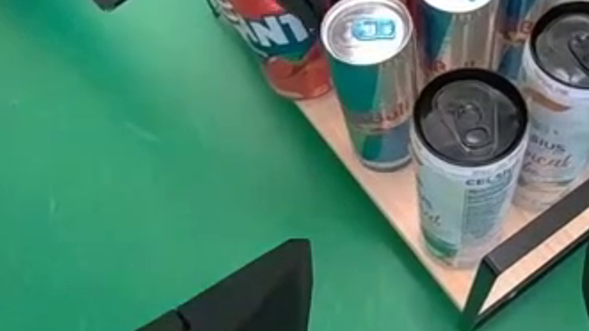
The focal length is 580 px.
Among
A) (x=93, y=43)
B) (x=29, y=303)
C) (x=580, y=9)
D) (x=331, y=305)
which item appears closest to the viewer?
(x=580, y=9)

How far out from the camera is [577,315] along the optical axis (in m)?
0.390

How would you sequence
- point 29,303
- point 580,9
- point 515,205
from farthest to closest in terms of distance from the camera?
point 29,303, point 515,205, point 580,9

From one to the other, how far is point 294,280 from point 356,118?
0.291 m

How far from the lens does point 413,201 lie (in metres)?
0.418

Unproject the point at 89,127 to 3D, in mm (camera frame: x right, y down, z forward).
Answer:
(-183, -35, 567)

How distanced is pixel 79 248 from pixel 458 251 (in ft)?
1.053

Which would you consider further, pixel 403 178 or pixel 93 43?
pixel 93 43

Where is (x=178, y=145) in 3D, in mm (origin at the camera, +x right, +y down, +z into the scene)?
(-100, -18, 539)

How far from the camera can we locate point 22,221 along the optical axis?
53.4 cm

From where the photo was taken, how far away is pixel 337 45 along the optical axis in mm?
332

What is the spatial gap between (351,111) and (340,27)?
0.059 m

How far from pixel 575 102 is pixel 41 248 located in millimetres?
438

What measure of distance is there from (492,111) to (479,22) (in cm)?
9.7

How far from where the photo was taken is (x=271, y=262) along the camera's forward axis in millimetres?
95

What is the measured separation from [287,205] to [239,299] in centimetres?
41.1

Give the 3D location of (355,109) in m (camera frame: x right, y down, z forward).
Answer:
(0.040, -0.036, 0.368)

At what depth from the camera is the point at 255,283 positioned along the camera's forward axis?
8.6 centimetres

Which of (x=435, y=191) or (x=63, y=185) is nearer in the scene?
(x=435, y=191)

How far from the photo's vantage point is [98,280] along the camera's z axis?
1.616 ft

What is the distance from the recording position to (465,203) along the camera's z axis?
0.278 metres

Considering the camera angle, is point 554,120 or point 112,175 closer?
point 554,120

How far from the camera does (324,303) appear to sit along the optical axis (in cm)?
44.5
